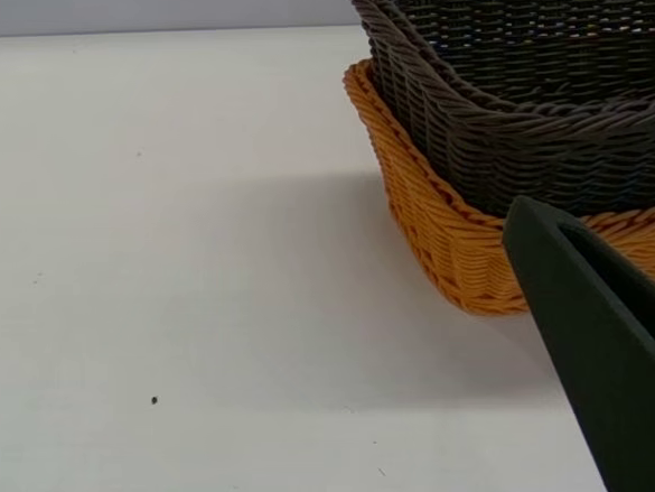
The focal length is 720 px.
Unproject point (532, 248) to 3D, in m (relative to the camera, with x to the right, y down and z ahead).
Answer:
(0.032, 0.000, 0.123)

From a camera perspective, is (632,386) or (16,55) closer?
(632,386)

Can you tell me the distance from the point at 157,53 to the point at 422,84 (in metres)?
0.37

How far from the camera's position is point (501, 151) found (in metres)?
0.34

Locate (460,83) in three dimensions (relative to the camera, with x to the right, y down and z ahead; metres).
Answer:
(0.059, -0.075, 0.351)

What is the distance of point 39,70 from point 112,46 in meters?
0.08

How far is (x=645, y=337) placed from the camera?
9.7 cm

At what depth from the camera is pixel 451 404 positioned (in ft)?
1.23

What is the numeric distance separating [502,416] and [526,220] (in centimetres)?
26.8

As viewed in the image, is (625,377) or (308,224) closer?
(625,377)

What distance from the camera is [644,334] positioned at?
0.10m

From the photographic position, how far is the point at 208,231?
463 mm

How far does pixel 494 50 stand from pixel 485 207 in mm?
168

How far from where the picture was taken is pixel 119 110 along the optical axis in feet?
1.87

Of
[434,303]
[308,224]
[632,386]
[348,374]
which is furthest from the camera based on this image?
[308,224]

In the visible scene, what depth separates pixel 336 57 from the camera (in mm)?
664

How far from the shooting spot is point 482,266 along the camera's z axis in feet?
1.25

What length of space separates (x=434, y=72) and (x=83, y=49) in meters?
0.41

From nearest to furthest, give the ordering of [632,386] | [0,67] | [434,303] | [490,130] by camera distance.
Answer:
[632,386] < [490,130] < [434,303] < [0,67]

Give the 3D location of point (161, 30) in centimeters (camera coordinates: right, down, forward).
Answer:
(-16.3, -21.2, 69.5)

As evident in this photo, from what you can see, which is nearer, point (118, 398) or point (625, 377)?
point (625, 377)

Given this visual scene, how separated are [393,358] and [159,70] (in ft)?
1.21

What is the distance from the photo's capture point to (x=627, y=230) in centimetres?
36.2
